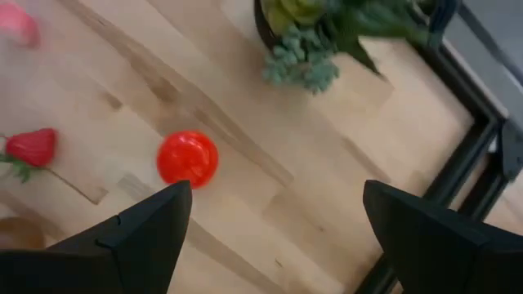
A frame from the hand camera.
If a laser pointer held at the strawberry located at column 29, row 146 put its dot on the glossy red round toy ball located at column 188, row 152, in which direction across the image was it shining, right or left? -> Right.
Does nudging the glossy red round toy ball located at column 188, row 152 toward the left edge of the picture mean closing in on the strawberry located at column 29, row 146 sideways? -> Yes.
